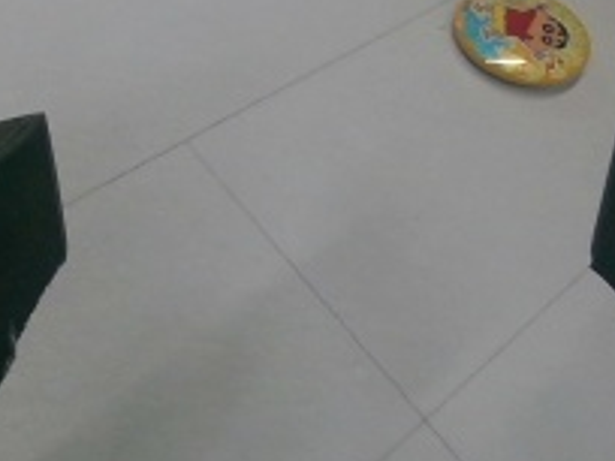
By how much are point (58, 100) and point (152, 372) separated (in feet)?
0.27

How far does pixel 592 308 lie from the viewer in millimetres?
169

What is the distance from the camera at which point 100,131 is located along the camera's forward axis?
0.566 ft

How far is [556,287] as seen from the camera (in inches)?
6.72

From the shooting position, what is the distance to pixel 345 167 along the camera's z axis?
17.9cm

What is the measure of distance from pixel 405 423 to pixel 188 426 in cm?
4.8

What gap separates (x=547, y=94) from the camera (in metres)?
0.20

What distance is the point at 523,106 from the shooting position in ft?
0.66

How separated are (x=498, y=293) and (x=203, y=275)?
2.92 inches

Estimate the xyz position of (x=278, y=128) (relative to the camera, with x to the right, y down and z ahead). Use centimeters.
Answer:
(-0.8, -2.9, 18.2)

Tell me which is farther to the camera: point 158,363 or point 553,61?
point 553,61

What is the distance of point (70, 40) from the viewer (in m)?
0.19

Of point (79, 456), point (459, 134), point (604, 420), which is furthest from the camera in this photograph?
point (459, 134)

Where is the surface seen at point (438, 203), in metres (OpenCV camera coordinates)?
(0.035, -0.007, 0.178)

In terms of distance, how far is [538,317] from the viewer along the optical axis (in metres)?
0.17

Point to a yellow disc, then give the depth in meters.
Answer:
(520, 37), 0.206 meters

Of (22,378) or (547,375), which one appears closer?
(22,378)
